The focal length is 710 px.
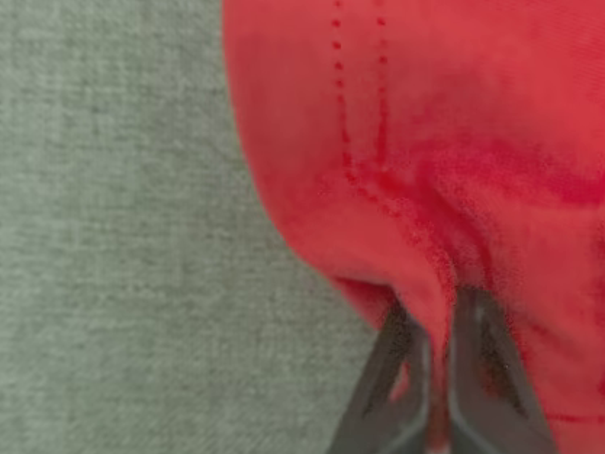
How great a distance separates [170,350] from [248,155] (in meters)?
0.028

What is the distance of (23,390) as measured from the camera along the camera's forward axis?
4.03 inches

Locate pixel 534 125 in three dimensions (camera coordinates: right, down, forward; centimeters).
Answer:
(3.1, -1.4, 9.3)

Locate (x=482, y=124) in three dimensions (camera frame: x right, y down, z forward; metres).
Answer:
(0.024, -0.014, 0.094)

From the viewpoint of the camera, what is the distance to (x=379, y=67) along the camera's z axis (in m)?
0.093

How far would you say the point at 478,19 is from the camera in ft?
0.305

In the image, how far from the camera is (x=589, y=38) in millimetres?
93

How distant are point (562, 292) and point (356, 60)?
4.1 cm

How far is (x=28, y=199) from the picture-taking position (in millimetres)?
102

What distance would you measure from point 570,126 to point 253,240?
4.6 centimetres

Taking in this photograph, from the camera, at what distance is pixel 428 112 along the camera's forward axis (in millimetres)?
94

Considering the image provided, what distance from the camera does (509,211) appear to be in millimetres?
93

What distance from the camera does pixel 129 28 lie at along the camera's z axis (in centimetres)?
10.2

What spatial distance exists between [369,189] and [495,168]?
0.69 inches

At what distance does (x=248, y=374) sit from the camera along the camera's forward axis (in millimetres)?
98

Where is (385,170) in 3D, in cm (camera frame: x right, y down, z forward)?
(1.1, -0.8, 9.6)
